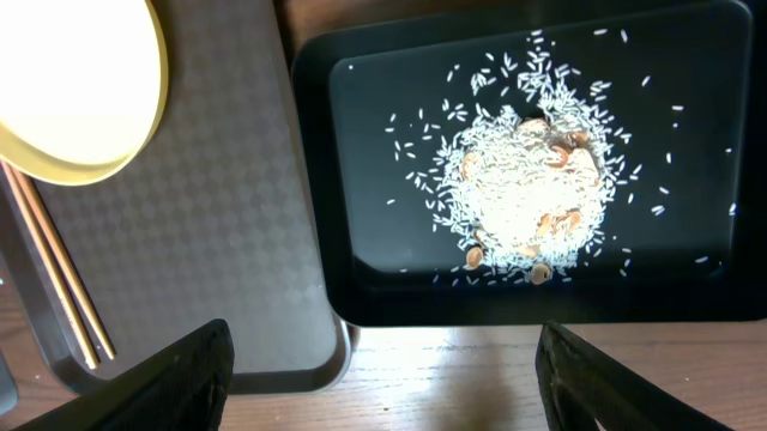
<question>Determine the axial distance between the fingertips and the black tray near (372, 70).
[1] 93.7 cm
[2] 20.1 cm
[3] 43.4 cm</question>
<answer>2</answer>
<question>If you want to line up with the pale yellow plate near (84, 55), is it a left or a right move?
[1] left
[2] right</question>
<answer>1</answer>
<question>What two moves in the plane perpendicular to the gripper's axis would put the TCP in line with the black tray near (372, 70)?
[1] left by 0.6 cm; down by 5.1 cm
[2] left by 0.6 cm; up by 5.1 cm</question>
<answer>2</answer>
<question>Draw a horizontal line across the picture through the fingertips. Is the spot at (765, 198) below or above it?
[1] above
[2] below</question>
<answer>1</answer>
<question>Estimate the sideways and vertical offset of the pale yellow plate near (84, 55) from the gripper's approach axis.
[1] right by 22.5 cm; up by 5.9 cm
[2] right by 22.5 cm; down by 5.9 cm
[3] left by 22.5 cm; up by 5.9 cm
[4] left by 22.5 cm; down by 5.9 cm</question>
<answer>3</answer>
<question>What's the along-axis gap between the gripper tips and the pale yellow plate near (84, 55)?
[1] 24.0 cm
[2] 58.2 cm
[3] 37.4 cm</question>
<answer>1</answer>
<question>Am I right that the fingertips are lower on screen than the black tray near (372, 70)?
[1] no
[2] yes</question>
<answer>2</answer>
